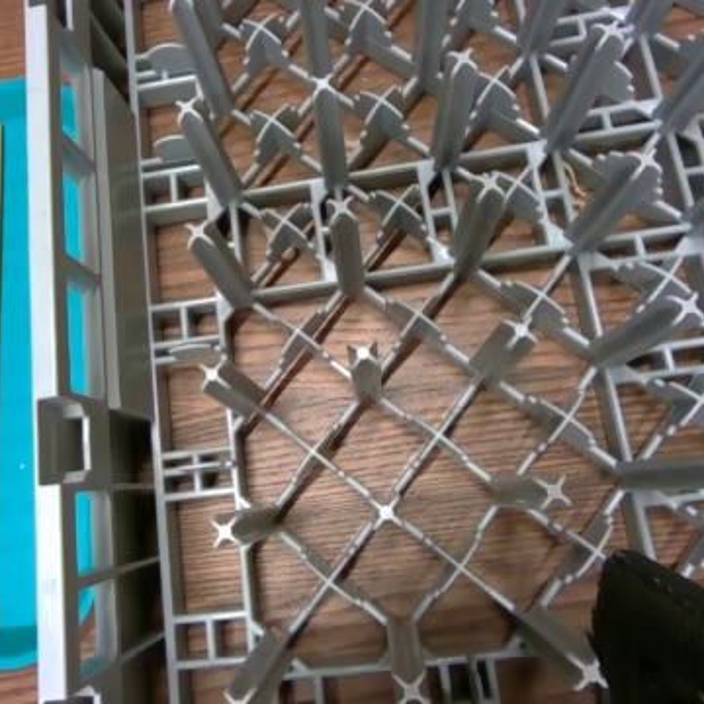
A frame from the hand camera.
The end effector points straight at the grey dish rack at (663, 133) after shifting 7in to the right and 2in up.
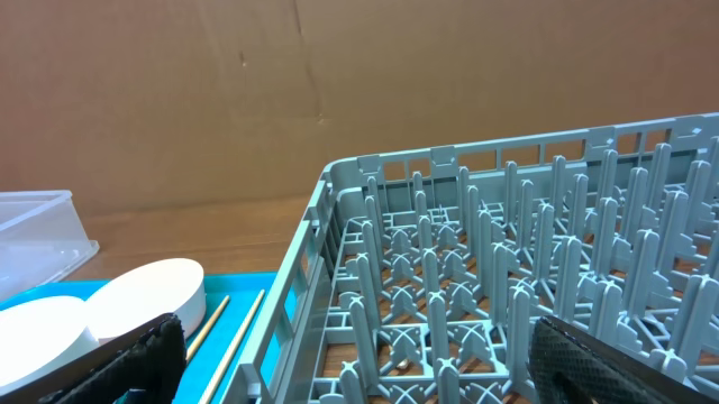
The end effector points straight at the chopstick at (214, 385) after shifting 5in to the left and 8in down.
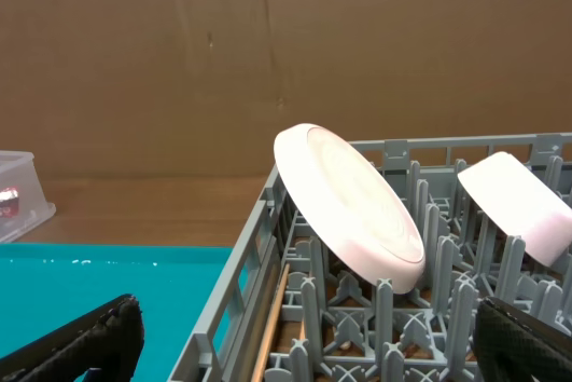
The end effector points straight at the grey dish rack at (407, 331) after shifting 3in to the right and 6in down.
